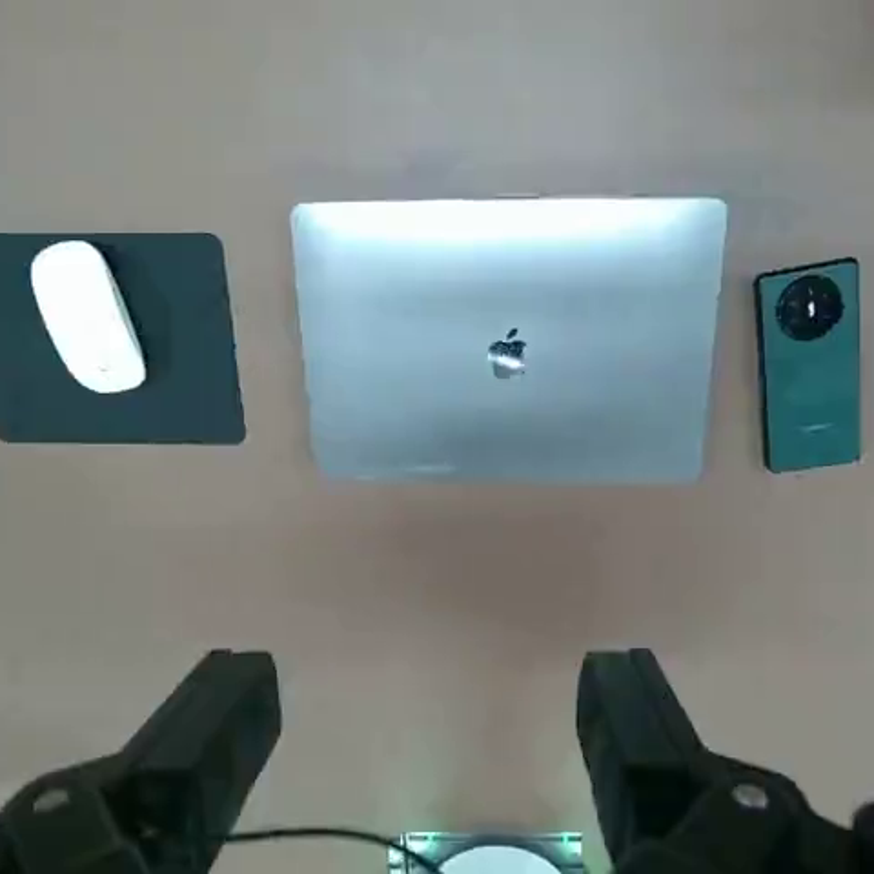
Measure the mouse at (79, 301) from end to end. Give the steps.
Actual span ≈ 11.3 cm
Edge pixels: (57, 242), (114, 392)
Span in pixels = sqrt((114 - 57)^2 + (392 - 242)^2) = 160 px
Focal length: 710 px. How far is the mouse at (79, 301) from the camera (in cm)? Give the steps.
Depth = focal length * actual span / span in pixels = 710 * 11.3 / 160 = 50.1 cm
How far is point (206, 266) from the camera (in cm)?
52.0
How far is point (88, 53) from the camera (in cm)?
47.4
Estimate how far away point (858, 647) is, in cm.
61.8
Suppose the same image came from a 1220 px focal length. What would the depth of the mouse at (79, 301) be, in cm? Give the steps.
Depth = focal length * actual span / span in pixels = 1220 * 11.3 / 160 = 86.2 cm
